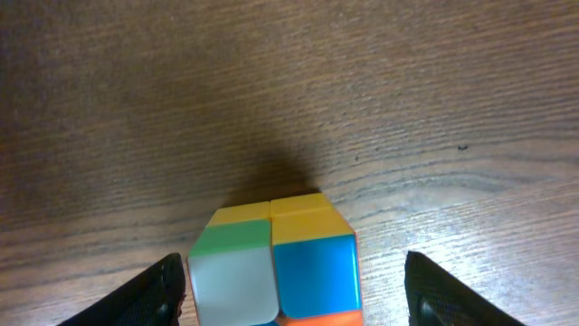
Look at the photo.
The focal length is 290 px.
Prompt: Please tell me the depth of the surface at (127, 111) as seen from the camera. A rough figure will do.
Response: 0.13 m.

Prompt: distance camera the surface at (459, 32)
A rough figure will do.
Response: 0.13 m.

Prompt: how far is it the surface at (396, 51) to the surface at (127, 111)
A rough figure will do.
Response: 0.12 m.

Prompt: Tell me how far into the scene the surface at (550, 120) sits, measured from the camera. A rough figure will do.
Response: 0.14 m.

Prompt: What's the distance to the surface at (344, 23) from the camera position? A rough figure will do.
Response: 0.13 m.

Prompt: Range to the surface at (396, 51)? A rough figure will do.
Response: 0.13 m.

